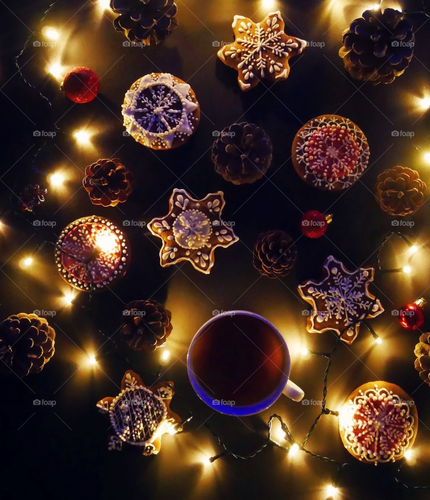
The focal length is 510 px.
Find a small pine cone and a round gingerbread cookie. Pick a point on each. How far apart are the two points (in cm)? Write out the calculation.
Small pine cone: at (378, 45), depth ≈ 42.4 cm
Round gingerbread cookie: at (378, 422), depth ≈ 43.7 cm
Offset in the image plane ≈ 31.6 cm
Depth offset = 43.7 - 42.4 = 1.3 cm
Distance = √(offset in the image plane² + depth offset²) = √(31.6² + 1.3²) = 31.6 cm
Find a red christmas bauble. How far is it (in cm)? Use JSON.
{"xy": [80, 85], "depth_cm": 45.4}
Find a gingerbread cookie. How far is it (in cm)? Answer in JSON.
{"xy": [193, 230], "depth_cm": 43.8}
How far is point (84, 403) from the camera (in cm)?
45.9
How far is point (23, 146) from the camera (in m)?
0.471
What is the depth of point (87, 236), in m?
0.447
